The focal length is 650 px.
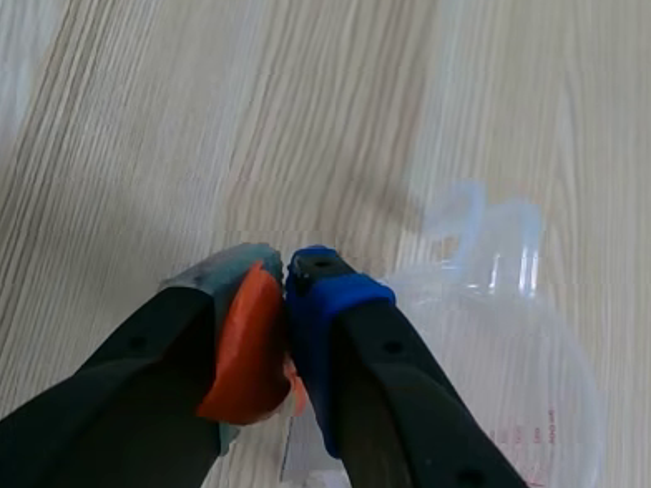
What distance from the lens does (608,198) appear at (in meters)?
0.329

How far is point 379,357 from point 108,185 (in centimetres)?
21.3

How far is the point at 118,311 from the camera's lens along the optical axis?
10.26 inches

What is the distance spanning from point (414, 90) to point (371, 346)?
24.8 cm

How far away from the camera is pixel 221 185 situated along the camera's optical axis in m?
0.283

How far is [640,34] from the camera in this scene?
36.2cm

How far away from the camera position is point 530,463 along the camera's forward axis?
0.719 ft

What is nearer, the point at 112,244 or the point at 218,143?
the point at 112,244

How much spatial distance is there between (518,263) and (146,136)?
0.164 meters

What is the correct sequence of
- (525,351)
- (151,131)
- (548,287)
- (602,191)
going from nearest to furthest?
1. (525,351)
2. (151,131)
3. (548,287)
4. (602,191)

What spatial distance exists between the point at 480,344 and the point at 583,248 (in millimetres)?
81

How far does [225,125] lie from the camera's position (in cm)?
29.1

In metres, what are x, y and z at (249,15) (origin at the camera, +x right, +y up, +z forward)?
(-0.035, 0.107, 0.307)

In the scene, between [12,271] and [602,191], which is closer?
[12,271]

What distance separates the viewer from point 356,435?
0.297 ft

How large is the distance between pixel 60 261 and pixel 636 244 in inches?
10.71

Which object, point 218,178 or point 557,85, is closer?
point 218,178

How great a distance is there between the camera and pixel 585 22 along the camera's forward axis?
35.4 centimetres

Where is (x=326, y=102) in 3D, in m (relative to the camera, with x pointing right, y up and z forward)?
(0.001, 0.066, 0.305)

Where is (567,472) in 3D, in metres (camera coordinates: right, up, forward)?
(0.077, -0.073, 0.202)

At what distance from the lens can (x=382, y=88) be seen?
314 millimetres

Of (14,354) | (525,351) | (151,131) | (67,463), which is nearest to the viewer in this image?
(67,463)

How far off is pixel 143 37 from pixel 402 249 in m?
0.150
